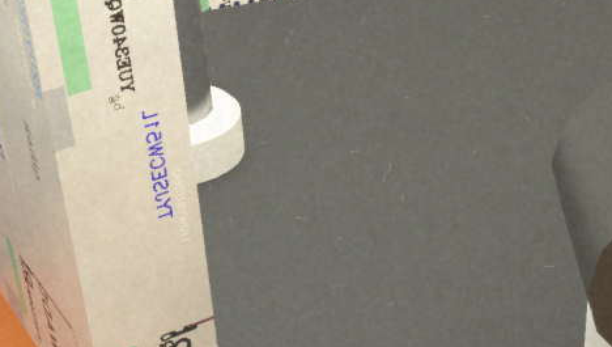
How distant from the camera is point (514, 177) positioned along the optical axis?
0.765 m

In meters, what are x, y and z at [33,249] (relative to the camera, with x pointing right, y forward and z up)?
(-0.123, 0.582, -0.034)

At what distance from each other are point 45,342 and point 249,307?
10.7 cm

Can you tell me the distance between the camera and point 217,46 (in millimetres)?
947

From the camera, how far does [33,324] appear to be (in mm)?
641

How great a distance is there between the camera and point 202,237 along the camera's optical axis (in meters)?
0.542

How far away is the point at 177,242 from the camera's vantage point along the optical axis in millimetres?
536

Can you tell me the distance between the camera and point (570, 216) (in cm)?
48.7

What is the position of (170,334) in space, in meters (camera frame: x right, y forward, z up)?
(-0.059, 0.556, -0.070)

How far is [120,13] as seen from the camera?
1.566ft

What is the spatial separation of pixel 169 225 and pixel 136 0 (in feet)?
0.330

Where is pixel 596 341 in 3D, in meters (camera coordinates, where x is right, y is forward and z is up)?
(0.117, 0.506, -0.068)

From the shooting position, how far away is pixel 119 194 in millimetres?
511

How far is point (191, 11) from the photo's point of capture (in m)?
0.742
